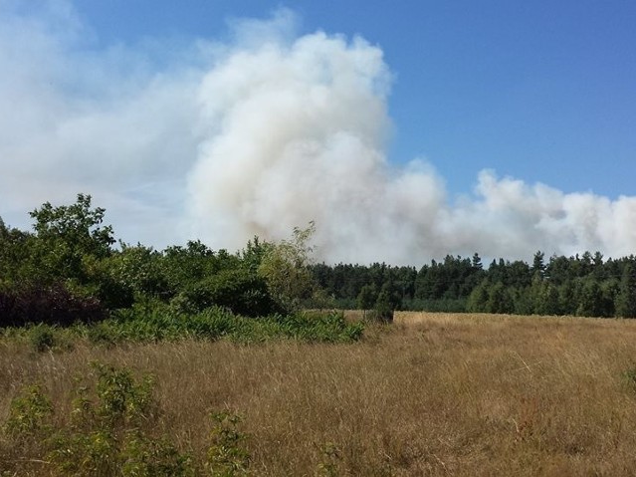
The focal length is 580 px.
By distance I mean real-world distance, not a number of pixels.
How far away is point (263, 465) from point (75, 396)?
3264 mm

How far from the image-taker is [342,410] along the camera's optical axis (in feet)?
19.2

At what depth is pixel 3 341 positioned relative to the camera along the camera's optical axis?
12262mm

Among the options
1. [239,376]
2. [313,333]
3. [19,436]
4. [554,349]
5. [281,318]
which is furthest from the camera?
[281,318]

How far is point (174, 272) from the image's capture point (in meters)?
24.8

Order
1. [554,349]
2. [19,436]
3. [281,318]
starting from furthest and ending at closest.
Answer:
[281,318]
[554,349]
[19,436]

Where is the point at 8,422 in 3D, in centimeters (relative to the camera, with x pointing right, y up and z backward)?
(-267, -159, -510)

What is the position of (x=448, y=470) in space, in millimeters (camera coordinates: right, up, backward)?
(1018, -1810, -4451)

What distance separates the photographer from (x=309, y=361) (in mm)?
8920

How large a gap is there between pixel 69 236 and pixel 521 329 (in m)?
19.0

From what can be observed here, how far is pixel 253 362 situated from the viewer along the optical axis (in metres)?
8.75

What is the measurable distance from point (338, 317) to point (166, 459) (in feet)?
48.9

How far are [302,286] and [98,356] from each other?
23.1 meters

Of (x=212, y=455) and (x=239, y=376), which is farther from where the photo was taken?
(x=239, y=376)

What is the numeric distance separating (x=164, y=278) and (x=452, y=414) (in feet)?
63.9

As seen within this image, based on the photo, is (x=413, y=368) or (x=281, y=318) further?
(x=281, y=318)

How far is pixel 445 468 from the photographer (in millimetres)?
4502

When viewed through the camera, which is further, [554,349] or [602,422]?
[554,349]

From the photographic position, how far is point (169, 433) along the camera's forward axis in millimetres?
5429

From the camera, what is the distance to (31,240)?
23.9 metres

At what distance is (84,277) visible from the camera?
21431mm

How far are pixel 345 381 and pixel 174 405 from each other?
202 centimetres

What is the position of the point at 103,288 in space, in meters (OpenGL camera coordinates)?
(-7.66, -1.78, -20.94)
